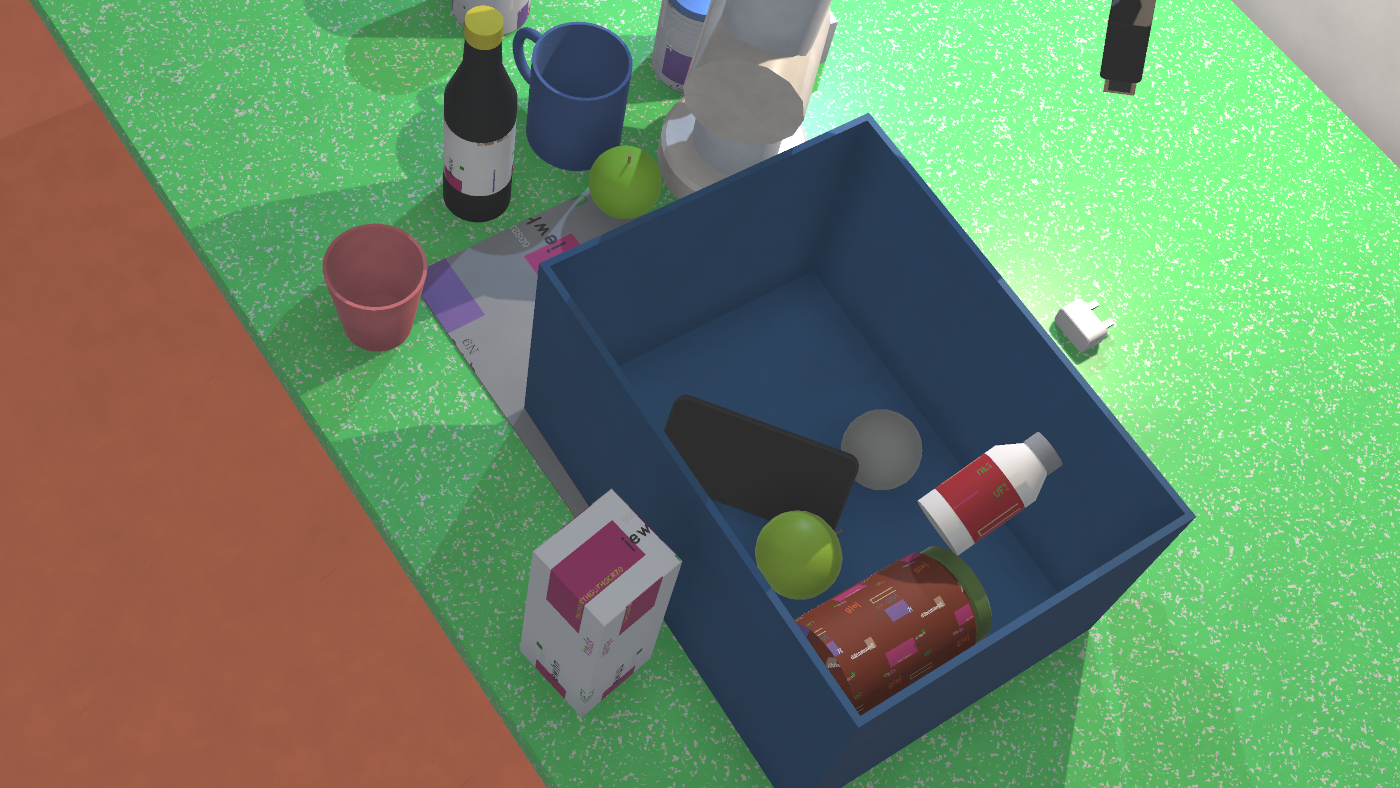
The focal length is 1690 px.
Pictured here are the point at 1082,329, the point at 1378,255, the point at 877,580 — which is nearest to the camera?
the point at 877,580

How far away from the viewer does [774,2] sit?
1312 millimetres

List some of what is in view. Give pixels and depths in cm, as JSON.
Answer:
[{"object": "ball", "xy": [883, 448], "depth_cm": 135.7}, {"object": "box", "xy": [596, 601], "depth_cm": 112.4}]

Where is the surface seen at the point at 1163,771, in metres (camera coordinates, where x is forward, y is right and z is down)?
(1.330, 0.366, 0.298)

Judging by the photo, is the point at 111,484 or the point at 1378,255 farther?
the point at 111,484

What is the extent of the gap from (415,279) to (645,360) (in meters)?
0.205

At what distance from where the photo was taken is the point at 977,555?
1393 millimetres

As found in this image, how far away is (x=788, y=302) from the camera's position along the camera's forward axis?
4.880ft

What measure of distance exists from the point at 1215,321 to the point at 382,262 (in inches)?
29.66

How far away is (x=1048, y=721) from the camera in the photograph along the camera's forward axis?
4.385ft

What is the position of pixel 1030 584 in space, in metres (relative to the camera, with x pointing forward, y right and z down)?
(1.387, 0.272, 0.157)

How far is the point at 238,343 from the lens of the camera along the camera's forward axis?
7.840 feet

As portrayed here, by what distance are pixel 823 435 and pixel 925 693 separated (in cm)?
34.6

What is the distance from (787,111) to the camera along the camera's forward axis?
1391 millimetres

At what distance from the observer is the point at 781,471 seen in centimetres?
136.1

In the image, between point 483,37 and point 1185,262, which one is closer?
point 483,37

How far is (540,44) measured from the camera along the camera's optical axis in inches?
57.87

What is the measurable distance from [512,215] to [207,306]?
106.1 centimetres
